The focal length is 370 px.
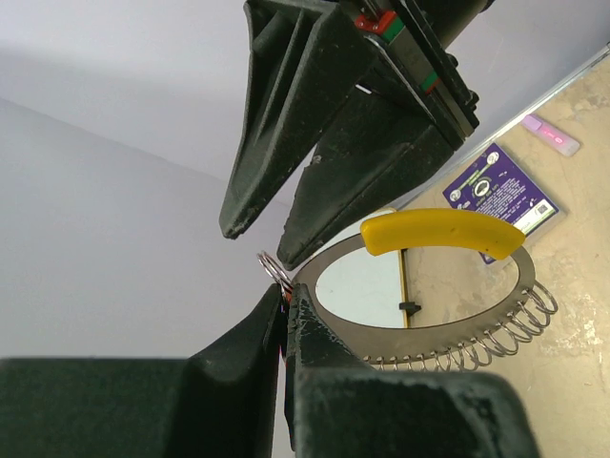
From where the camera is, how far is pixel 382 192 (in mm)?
142

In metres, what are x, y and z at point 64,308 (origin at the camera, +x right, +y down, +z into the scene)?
(-0.405, 0.126, 0.605)

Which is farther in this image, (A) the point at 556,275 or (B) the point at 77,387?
(A) the point at 556,275

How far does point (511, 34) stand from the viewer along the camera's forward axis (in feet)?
1.908

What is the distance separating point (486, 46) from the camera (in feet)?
1.966

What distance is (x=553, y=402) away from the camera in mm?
464

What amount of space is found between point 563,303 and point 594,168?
193 mm

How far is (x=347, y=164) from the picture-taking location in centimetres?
15.1

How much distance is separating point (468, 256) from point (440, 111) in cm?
57.8

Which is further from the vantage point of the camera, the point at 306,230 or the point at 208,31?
the point at 208,31

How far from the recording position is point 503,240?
0.163 m

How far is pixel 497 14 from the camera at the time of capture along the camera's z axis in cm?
55.9

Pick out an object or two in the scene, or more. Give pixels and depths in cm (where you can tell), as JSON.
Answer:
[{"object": "keys", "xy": [274, 269]}, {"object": "keyring", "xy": [429, 329]}, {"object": "purple card", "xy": [496, 191], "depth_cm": 61.7}]

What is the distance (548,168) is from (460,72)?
0.220 metres

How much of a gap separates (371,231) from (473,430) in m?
0.115

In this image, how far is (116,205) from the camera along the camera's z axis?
2.412ft

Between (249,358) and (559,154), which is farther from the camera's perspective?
(559,154)

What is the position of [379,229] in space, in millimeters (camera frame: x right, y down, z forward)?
(27, -1, 145)
